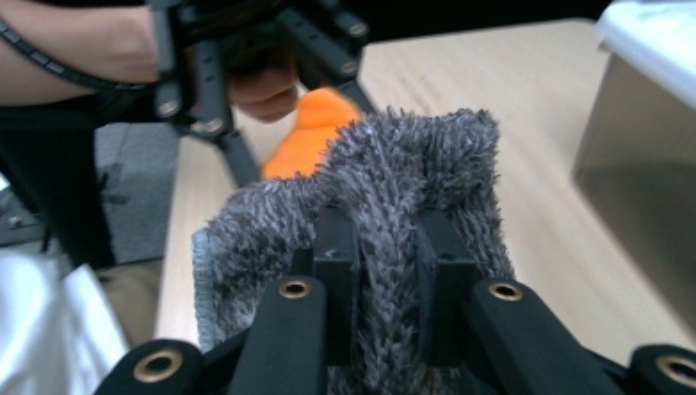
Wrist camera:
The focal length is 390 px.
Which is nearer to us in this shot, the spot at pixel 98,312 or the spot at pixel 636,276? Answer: The spot at pixel 636,276, I think.
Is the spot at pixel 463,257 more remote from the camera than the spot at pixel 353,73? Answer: No
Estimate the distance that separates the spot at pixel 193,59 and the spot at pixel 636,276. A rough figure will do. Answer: They're about 306 millimeters apart.
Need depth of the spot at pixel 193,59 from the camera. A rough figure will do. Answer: Roughly 186 millimeters.
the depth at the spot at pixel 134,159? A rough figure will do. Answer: 1466 millimeters or so.
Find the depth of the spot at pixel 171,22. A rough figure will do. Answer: It's 181 millimeters away.
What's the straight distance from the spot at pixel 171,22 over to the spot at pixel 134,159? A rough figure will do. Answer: Estimated: 1484 millimeters.
